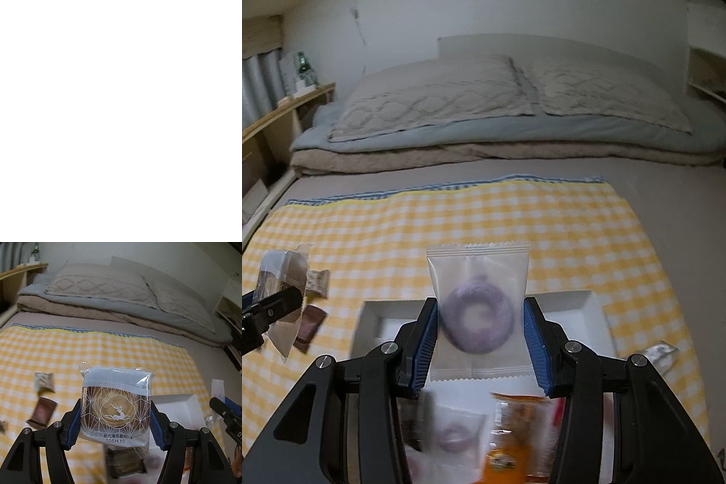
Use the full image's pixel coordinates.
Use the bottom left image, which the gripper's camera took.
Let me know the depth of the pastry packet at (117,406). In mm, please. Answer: around 98 mm
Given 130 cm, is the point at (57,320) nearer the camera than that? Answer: yes
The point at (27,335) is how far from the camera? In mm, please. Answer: around 379 mm
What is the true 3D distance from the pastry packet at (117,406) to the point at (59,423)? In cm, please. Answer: around 5 cm
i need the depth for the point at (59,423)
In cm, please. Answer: around 7 cm
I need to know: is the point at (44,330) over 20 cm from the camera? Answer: yes
